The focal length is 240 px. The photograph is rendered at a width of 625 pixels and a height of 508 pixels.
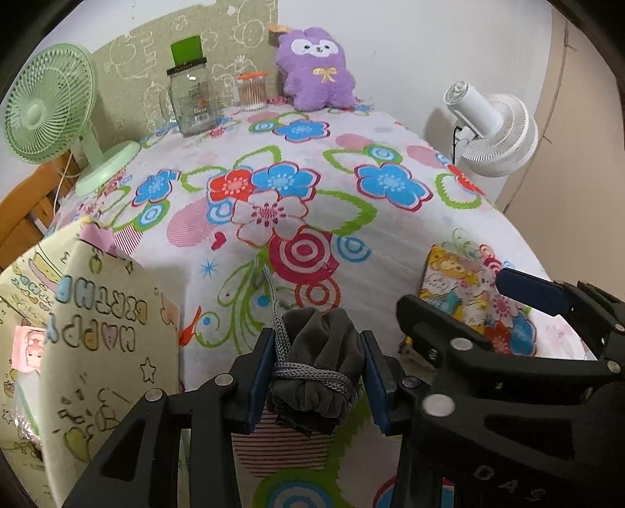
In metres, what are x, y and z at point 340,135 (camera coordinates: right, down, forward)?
(0.036, -0.191, 0.293)

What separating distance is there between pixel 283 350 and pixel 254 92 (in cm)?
46.7

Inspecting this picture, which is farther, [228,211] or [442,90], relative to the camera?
[442,90]

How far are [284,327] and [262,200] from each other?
143 millimetres

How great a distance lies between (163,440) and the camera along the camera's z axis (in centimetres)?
4.7

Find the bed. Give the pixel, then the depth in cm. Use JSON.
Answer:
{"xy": [352, 129], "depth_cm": 30.8}

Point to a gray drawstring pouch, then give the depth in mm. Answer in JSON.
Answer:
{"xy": [313, 367], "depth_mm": 92}

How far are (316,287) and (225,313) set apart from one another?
6.4 centimetres

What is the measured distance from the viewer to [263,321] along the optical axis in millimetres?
148

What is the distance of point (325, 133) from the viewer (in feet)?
0.97

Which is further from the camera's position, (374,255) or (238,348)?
(374,255)

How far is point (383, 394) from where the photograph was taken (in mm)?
71

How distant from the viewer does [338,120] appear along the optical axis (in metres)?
0.33

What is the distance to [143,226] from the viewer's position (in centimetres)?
20.4

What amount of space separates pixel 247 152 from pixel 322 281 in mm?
212

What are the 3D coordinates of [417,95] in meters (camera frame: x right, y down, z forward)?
(0.293, -0.504, 0.497)

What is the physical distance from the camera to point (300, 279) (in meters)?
0.16

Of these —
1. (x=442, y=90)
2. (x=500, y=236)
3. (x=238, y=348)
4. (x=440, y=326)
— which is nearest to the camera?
(x=440, y=326)

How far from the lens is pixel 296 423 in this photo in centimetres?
8.4
